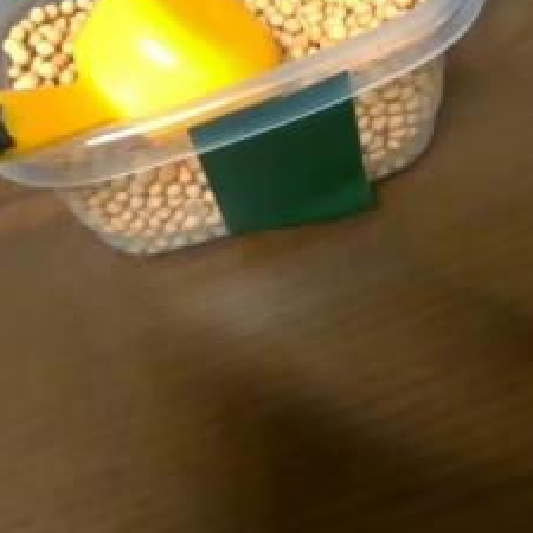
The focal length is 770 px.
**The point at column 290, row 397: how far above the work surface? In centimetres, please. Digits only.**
0.0

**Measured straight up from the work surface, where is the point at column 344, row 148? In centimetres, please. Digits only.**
3.7

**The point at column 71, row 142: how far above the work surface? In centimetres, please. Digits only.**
7.6

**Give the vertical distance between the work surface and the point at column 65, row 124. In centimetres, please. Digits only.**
8.1

